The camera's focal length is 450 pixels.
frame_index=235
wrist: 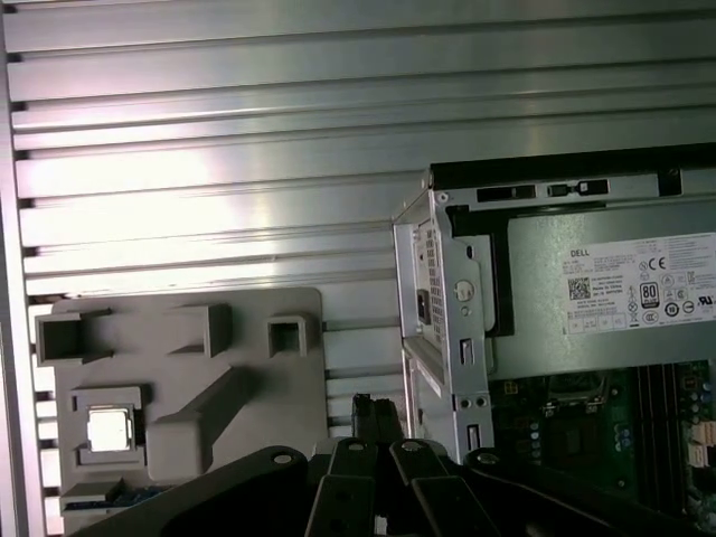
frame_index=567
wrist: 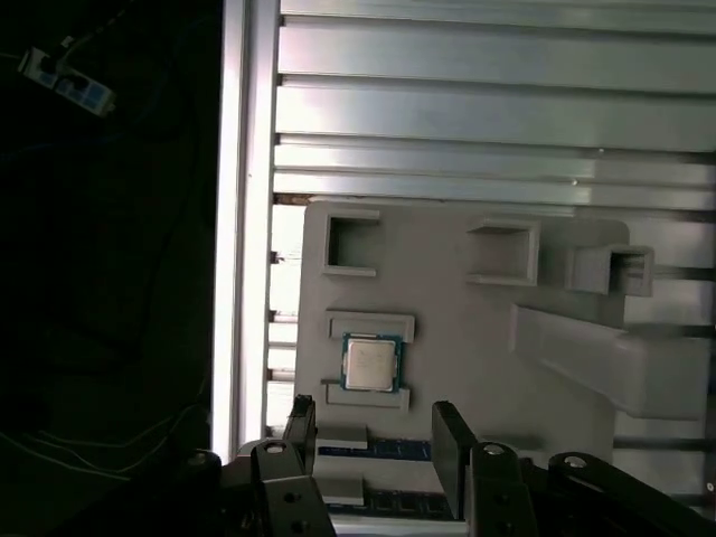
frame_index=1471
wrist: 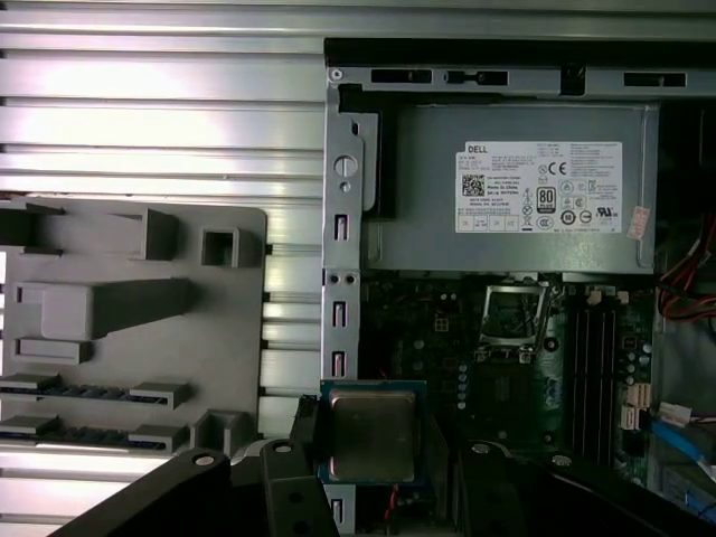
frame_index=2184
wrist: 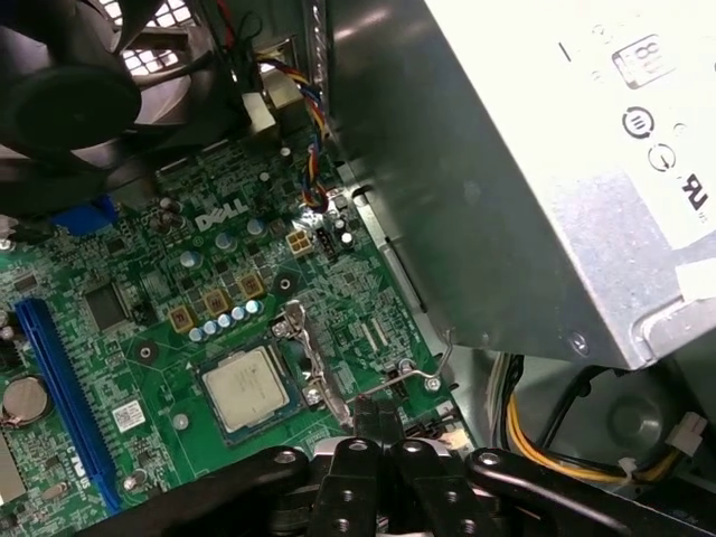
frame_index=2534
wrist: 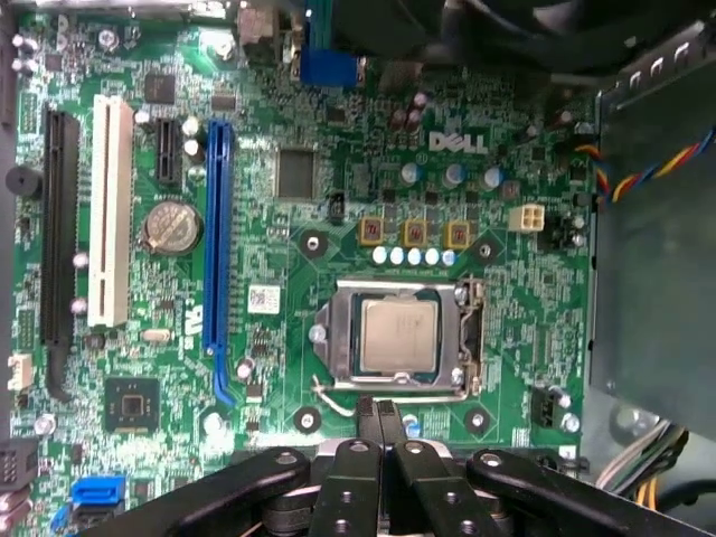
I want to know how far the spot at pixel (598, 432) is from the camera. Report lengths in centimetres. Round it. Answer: around 21 cm
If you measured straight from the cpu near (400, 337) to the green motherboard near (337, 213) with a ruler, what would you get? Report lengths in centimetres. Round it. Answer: around 6 cm
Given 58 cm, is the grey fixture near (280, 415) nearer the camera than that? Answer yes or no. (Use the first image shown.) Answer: yes
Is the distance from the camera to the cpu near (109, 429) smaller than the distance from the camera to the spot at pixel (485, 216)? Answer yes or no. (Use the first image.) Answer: no
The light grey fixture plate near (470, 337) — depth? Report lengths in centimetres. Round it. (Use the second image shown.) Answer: around 30 cm
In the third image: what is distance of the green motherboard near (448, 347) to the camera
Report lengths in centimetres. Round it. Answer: around 35 cm
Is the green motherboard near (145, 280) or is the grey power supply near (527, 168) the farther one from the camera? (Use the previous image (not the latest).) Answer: the green motherboard
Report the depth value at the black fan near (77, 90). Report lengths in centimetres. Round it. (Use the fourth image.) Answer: around 12 cm
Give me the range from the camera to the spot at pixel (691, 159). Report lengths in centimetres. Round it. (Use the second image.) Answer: around 30 cm
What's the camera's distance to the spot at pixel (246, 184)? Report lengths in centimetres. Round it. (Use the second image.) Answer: around 30 cm
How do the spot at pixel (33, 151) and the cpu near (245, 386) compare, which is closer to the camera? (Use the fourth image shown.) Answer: the spot at pixel (33, 151)
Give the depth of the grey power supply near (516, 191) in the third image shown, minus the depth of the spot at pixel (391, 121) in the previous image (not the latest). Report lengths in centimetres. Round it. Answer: 6 cm
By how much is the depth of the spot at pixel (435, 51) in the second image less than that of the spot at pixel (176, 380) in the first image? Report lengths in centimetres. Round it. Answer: 6 cm
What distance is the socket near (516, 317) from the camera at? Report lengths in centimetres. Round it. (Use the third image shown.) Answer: around 35 cm
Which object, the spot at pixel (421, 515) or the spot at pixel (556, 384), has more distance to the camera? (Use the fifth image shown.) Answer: the spot at pixel (556, 384)
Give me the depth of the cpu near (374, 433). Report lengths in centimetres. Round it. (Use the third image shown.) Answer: around 16 cm
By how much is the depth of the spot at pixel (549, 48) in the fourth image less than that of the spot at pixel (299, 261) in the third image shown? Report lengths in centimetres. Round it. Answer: 28 cm
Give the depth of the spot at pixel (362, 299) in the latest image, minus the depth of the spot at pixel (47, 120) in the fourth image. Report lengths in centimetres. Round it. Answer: 6 cm
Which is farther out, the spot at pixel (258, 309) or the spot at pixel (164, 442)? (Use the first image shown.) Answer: the spot at pixel (258, 309)
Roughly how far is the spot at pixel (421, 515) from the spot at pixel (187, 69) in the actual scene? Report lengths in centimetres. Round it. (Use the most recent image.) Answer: around 18 cm
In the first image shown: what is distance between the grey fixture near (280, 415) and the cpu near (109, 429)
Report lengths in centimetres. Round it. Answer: around 13 cm
